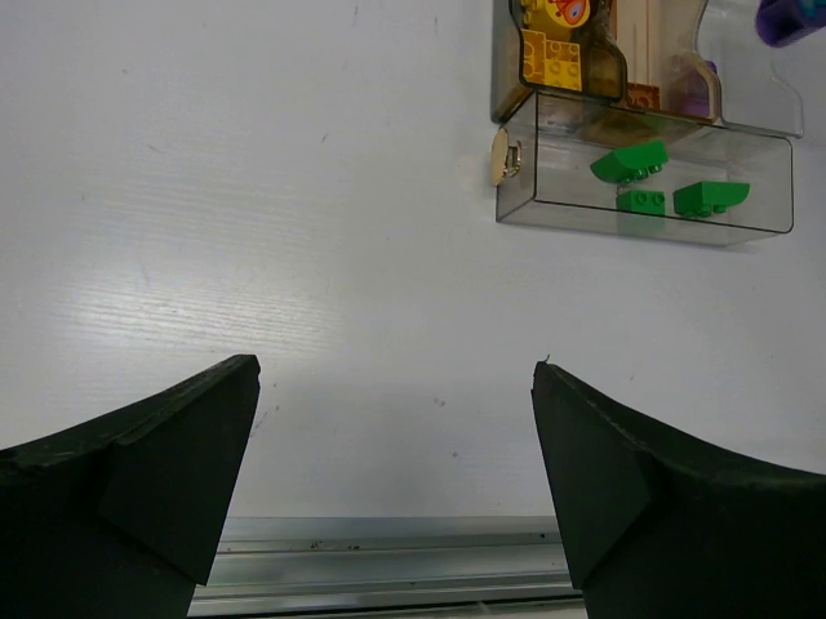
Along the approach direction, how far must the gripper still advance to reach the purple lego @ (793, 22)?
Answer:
~0.307 m.
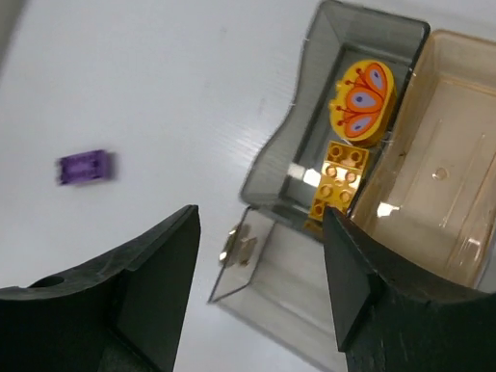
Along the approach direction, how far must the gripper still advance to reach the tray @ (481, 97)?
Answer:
~0.144 m.
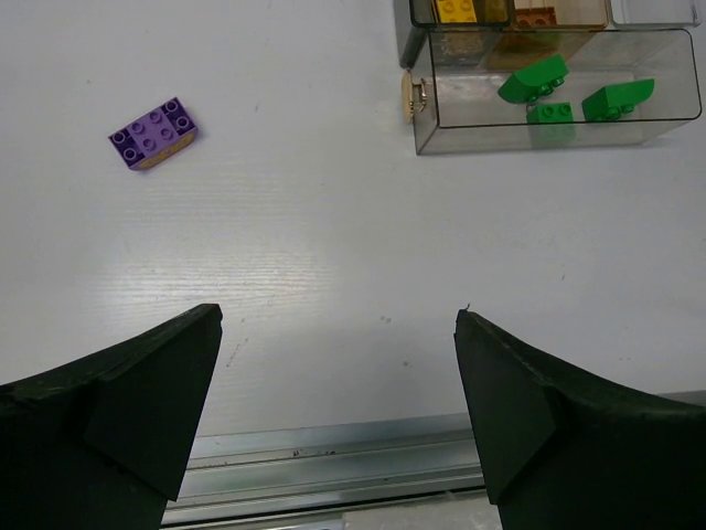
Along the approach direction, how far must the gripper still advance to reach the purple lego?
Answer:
~0.217 m.
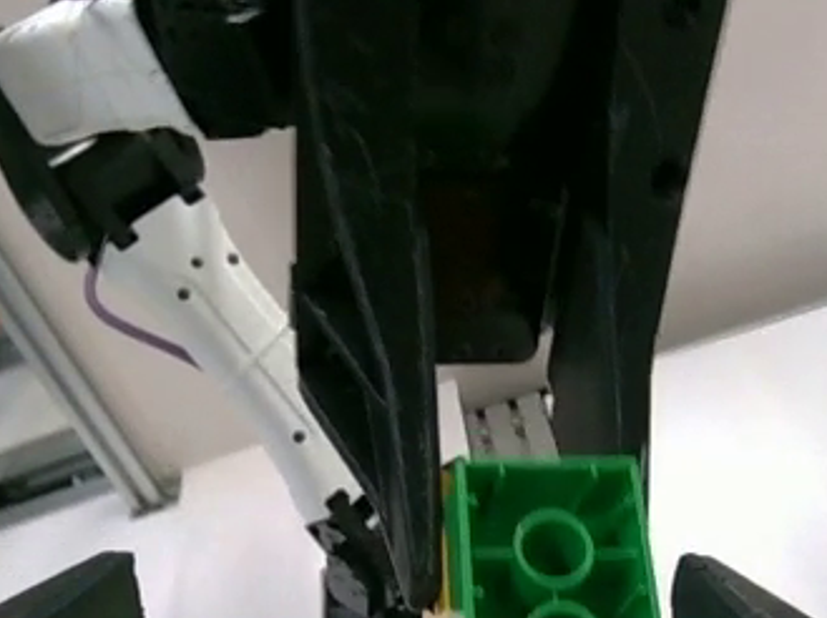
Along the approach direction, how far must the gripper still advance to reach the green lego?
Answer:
~0.010 m.
